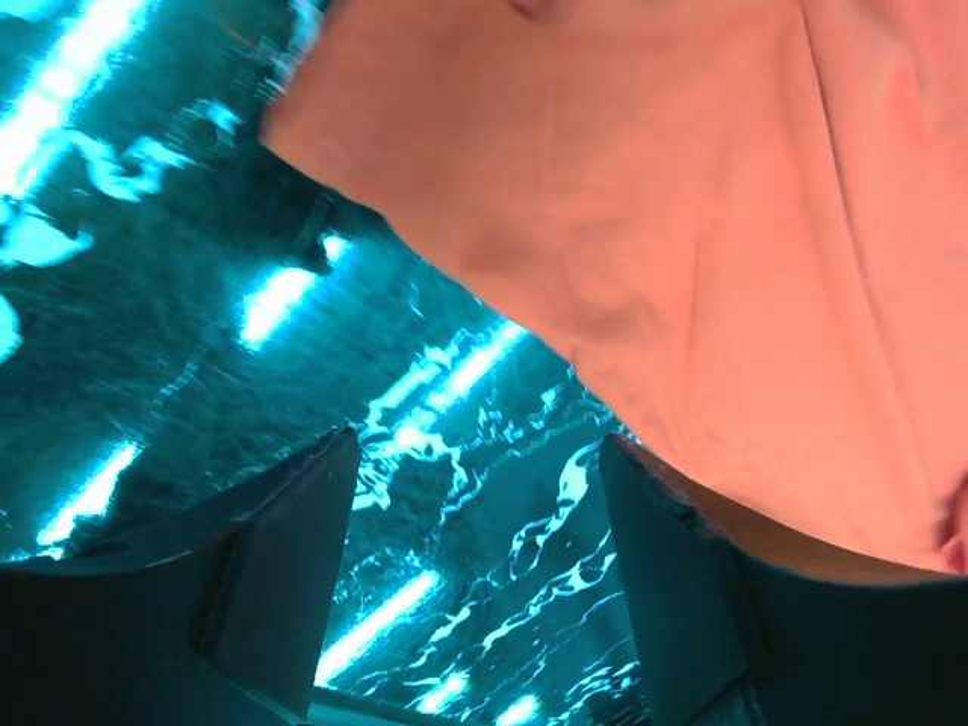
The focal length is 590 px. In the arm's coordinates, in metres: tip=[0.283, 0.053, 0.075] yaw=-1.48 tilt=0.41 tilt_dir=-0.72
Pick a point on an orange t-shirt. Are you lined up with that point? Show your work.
Orange t-shirt: at (711, 195)
Where the gripper would land: (422, 320)
Gap right in the picture ≈ 0.104 m
Gap up in the picture ≈ 0.036 m
Picture right, in the arm's axes = (cos(yaw), sin(yaw)) = (cos(-1.48), sin(-1.48)) = (0.091, -0.996)
Picture up, in the arm's axes = (-sin(yaw), cos(yaw)) = (0.996, 0.091)
Move = gap right × picture right + gap up × picture up = 0.104 × (0.091, -0.996) + 0.036 × (0.996, 0.091) = (0.045, -0.100) m
Target = tip + move = (0.283, 0.053) + (0.045, -0.100) = (0.328, -0.047) m
Length of the move = √(0.045² + (-0.100)²) = 0.110 m
Lined up (within 0.02 m)? 0.110 ≥ 0.02, so no
